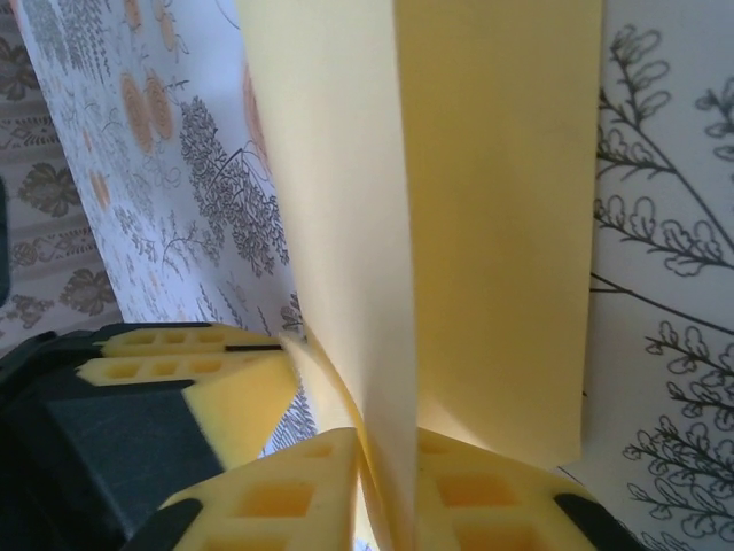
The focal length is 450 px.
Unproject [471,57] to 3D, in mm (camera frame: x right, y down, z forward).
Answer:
(14, -30, 61)

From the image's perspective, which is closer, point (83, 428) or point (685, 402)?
point (685, 402)

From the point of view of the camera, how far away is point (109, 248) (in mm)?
456

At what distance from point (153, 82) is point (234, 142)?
77mm

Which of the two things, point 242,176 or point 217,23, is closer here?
point 217,23

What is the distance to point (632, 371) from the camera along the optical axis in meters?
0.067

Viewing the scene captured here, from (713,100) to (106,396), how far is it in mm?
139

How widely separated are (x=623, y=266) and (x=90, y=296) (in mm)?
684

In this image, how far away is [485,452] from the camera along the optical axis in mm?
75

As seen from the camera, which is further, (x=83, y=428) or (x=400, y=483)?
(x=83, y=428)

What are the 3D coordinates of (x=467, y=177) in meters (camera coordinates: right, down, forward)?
(0.015, -0.015, 0.067)

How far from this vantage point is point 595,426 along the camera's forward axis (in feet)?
0.246

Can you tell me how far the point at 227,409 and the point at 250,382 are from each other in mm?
11

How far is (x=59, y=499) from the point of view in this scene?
0.127 m

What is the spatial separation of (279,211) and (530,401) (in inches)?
3.64

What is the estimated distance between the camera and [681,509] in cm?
6.8

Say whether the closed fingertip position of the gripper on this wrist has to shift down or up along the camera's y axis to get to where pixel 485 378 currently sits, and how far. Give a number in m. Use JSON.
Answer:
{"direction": "up", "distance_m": 0.017}

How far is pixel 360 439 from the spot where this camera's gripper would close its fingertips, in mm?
4

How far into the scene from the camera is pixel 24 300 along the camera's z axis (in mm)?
556

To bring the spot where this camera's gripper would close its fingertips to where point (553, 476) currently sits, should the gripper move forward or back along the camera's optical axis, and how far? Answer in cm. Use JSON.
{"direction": "back", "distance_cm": 2.6}

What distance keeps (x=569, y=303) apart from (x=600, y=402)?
0.71 inches

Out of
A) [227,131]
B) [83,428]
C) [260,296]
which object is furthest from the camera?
[260,296]

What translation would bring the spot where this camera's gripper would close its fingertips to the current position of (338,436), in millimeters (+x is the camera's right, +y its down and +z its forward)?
(-7, -6, -10)

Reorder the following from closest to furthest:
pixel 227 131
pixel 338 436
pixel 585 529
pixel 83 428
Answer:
1. pixel 585 529
2. pixel 338 436
3. pixel 83 428
4. pixel 227 131

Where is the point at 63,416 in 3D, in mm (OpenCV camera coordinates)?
(-81, 37, 116)

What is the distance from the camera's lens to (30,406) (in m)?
0.117

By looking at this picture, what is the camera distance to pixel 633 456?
71 millimetres
